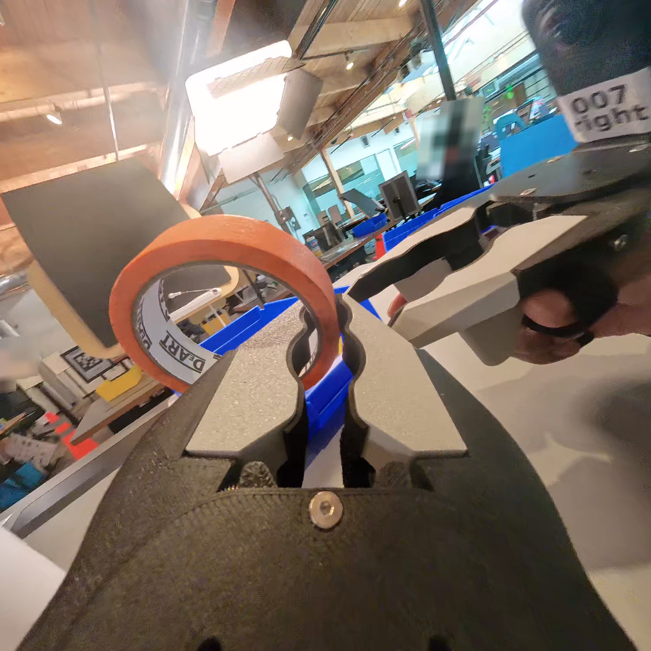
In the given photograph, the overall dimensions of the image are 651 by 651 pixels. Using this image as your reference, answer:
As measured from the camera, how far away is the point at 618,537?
0.416 ft

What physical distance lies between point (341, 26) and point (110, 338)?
588.2 cm

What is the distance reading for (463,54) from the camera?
4655mm

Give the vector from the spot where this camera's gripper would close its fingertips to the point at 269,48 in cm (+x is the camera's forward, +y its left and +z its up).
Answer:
(34.3, 10.2, 48.5)

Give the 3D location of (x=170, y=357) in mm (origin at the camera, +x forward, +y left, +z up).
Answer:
(135, 77, -16)

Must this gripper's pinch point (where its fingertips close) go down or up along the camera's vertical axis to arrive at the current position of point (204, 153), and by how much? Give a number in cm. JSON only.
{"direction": "up", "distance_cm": 40.5}

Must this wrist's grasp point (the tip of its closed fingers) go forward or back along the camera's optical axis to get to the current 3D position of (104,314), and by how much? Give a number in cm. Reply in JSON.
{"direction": "forward", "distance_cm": 39.1}

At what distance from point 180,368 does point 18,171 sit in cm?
499.3

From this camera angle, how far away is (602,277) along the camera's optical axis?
4.48 inches

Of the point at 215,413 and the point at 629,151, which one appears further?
the point at 629,151

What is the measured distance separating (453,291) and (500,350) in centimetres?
5.0

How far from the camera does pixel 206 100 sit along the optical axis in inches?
19.65

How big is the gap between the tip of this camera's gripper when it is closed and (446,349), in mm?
213

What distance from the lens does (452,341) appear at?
0.315 meters

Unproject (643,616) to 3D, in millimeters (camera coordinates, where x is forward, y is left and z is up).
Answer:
(106, -124, -113)

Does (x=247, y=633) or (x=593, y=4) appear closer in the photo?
(x=247, y=633)

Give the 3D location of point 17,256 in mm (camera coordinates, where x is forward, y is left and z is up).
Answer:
(4929, 5559, 1245)

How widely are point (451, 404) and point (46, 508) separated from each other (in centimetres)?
65.4

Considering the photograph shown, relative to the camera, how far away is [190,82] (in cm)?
47.6

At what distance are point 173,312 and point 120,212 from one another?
0.825ft

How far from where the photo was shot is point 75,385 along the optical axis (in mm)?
4711

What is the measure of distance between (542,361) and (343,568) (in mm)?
193

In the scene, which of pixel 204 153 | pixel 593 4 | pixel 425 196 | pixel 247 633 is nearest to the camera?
pixel 247 633

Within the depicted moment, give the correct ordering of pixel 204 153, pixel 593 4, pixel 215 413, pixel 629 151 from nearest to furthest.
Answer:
pixel 215 413, pixel 593 4, pixel 629 151, pixel 204 153

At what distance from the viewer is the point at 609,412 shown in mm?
175

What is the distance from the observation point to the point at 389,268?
170 millimetres
